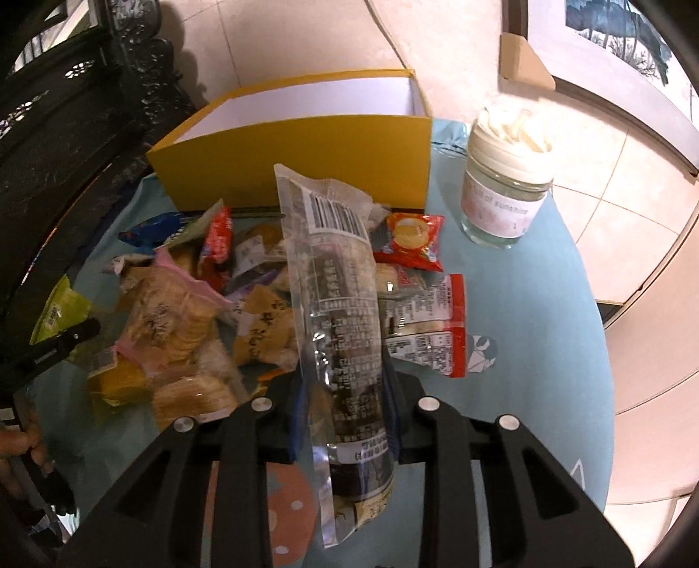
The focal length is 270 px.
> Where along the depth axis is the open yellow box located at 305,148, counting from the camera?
21.8 centimetres.
